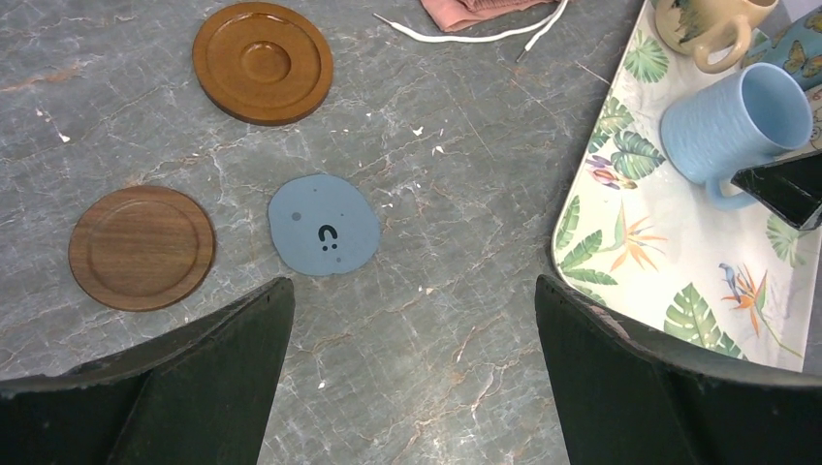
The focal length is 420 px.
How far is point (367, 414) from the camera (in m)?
0.313
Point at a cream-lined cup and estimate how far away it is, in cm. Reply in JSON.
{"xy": [703, 26], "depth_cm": 43.5}
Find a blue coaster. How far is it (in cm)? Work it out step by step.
Pixel: (324, 222)
Edges: (272, 233), (375, 217)
Span in pixels = √((375 − 272)² + (233 − 217)²) = 104 px
Real span ≈ 8.2 cm
Distance from the camera = focal length × real span ÷ span in pixels = 420 × 8.2 ÷ 104 = 33.1 cm
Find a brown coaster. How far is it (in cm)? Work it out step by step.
Pixel: (261, 53)
Edges: (194, 63), (331, 63)
Span in pixels = 331 − 194 = 137 px
Real span ≈ 10.7 cm
Distance from the camera = focal length × real span ÷ span in pixels = 420 × 10.7 ÷ 137 = 32.8 cm
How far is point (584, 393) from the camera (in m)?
0.105
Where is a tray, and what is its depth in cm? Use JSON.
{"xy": [700, 270], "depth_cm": 42.8}
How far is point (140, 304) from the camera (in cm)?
28.1
